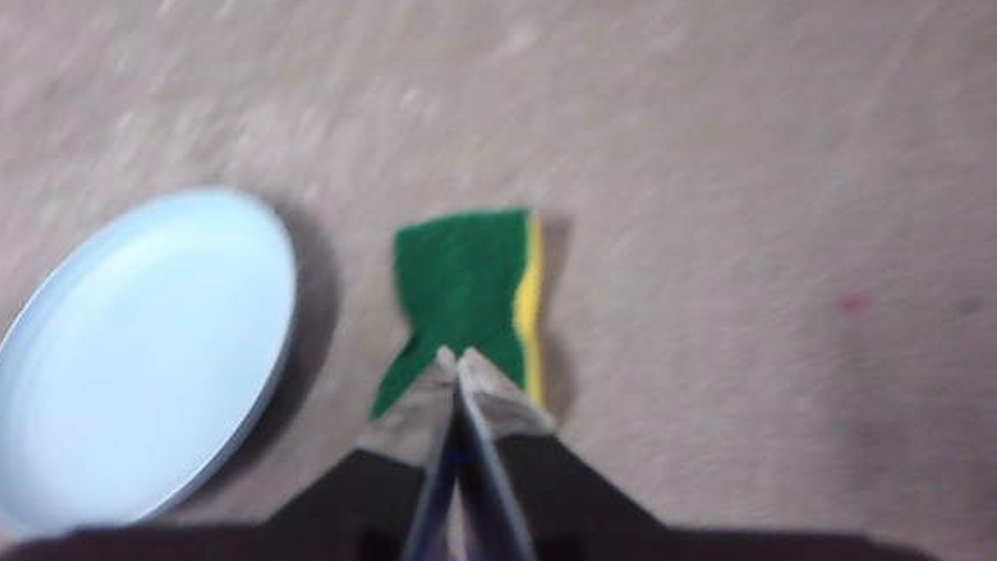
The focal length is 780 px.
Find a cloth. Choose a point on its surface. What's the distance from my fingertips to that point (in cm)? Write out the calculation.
Where the fingertips would meet: at (458, 375), depth ~ 13.4 cm
Cloth: at (470, 304), depth ~ 32.3 cm
Ahead = object depth - fingertip depth = 32.3 - 13.4 = 18.9 cm
Right of the fingertips ~ 0.5 cm
Down from the fingertips ~ 0.7 cm
Distance = sqrt(ahead**2 + right**2 + down**2) = sqrt(18.9**2 + 0.5**2 + 0.7**2) = 18.9 cm
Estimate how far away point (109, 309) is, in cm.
46.4
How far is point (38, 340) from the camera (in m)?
0.469
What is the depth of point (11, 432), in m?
0.435
